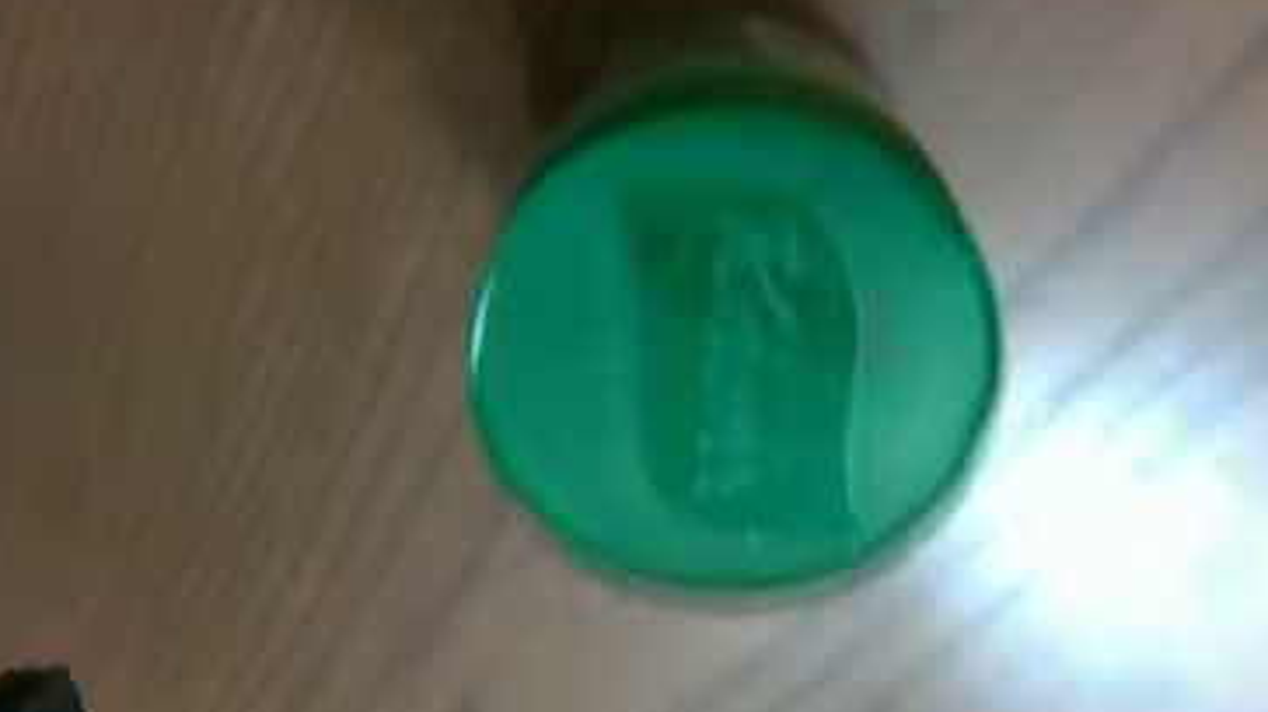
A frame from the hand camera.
Ignore everything else; how wide is the green jar?
Answer: 6.5 cm
camera to the green jar distance pls
Answer: 13.5 cm
